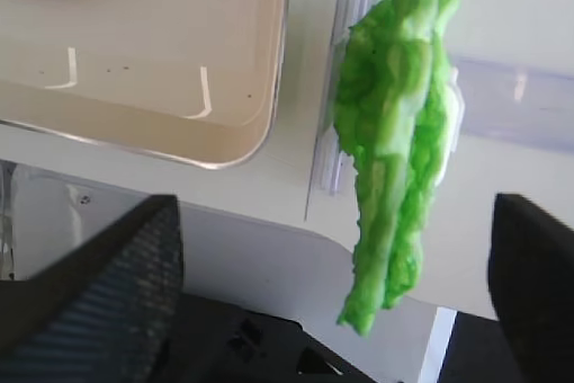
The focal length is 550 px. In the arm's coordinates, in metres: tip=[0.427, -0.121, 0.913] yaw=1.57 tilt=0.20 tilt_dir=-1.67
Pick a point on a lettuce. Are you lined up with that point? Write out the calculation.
Lettuce: at (395, 124)
Where the gripper would land: (390, 74)
Error right in the image: about 0.011 m
Error up in the image: about 0.023 m, after correcting for the viewing angle (in raw pixels, the point is below the landing spot)
Image right, in the arm's axes = (cos(yaw), sin(yaw)) = (cos(1.57), sin(1.57)) = (0.001, 1.000)
Image up, in the arm's axes = (-sin(yaw), cos(yaw)) = (-1.000, 0.001)
Move = error right * image right + error up * image up = 0.011 * (0.001, 1.000) + 0.023 * (-1.000, 0.001) = (-0.023, 0.011) m
Target = tip + move = (0.427, -0.121) + (-0.023, 0.011) = (0.404, -0.110) m
Length of the move = sqrt((-0.023)^2 + 0.011^2) = 0.025 m
Lined up (within 0.02 m)? 0.025 >= 0.02, so no
